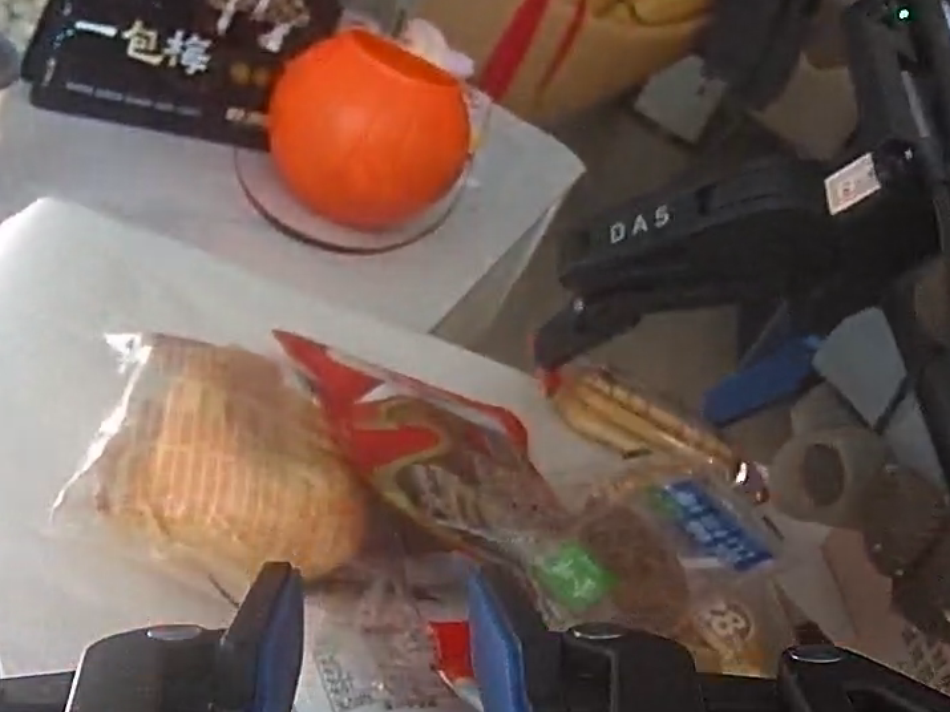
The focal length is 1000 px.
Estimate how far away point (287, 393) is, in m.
0.244
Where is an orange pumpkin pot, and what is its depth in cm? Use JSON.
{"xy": [366, 128], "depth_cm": 68.1}
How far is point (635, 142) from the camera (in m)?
3.630
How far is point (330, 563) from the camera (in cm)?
21.1
